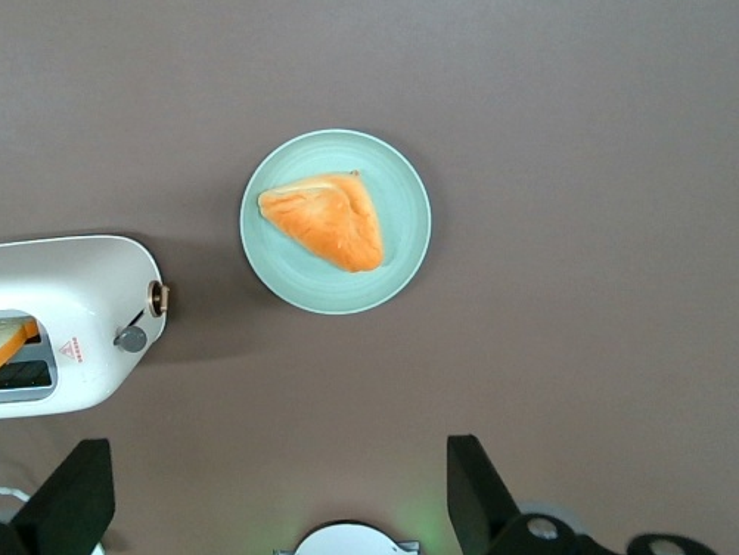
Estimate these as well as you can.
forward reach from the gripper tips to the toaster button near (132, 338): 337 millimeters
L/R of the toaster button near (132, 338) w.r.t. gripper: left
